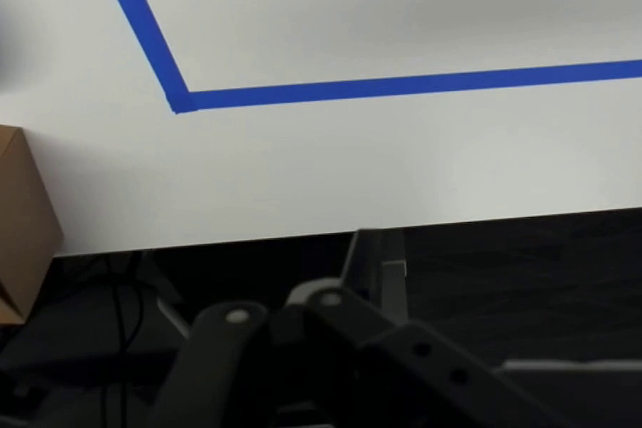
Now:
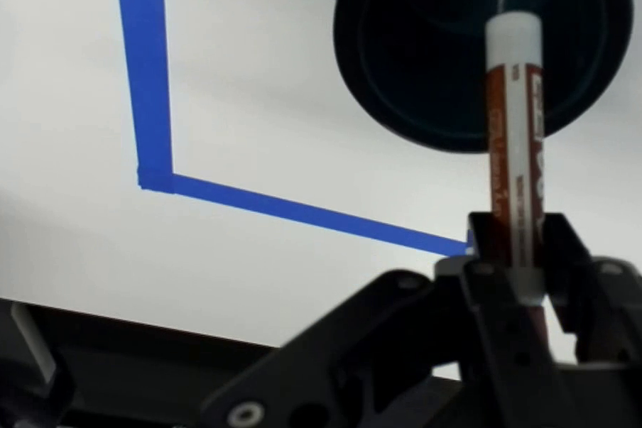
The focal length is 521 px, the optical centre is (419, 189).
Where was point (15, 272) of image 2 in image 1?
[129, 223]
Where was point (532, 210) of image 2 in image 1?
moved
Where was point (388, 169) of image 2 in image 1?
[326, 28]
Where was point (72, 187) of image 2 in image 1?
[134, 130]
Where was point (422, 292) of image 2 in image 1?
on the gripper
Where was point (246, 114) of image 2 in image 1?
[212, 20]
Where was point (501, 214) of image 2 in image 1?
moved
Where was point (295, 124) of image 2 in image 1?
[246, 15]
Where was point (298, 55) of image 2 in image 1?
out of view
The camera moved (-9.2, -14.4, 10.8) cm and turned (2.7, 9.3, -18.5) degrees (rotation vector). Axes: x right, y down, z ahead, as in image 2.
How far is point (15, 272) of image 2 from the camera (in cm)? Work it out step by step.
In image 1: (129, 223)
Lens distortion: small
Corrected for the turn = (129, 223) rotated by (-2.7, -9.3, 18.5) degrees = (8, 133)
Parallax in y = 133 - 272 = -139 px
Pixels from centre = 133 - 189 = -56 px
Depth = (focal length * move down - pixels from centre * move ahead) / parallax = (521 * (-14.4) - (-56) * 10.8) / (-139) = (-7502.4 - (-604.8)) / (-139) = -6897.6 / (-139) = 49.6 cm
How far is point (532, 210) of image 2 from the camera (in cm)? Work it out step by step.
In image 1: it moved, so can't triangulate
Estimated depth: about 16.1 cm
